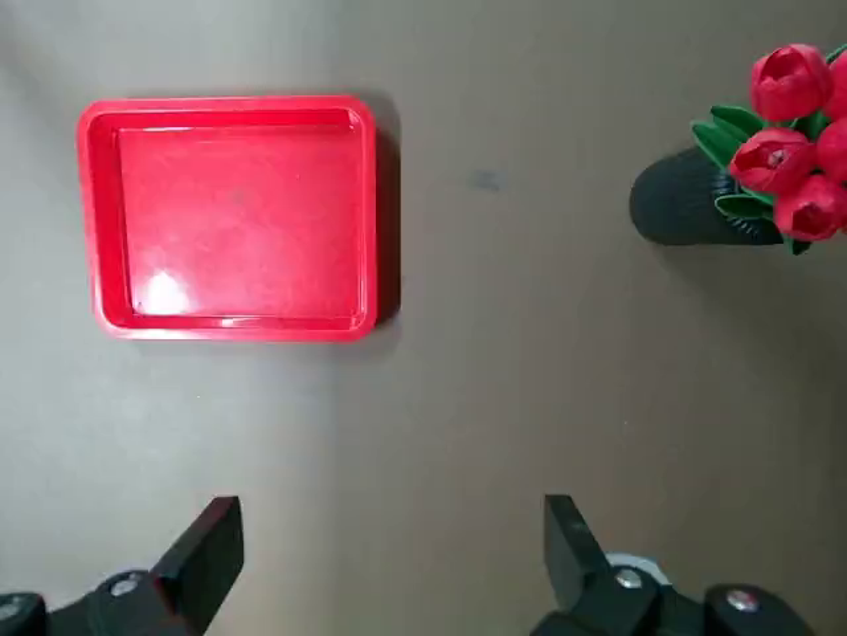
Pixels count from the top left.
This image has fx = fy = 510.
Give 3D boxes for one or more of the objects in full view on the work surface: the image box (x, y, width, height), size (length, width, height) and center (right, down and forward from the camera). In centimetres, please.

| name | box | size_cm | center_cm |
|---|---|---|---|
| red plastic tray | [78, 97, 299, 244] | [32.7, 25.9, 3.1] | [-21.4, -10.8, 57.7] |

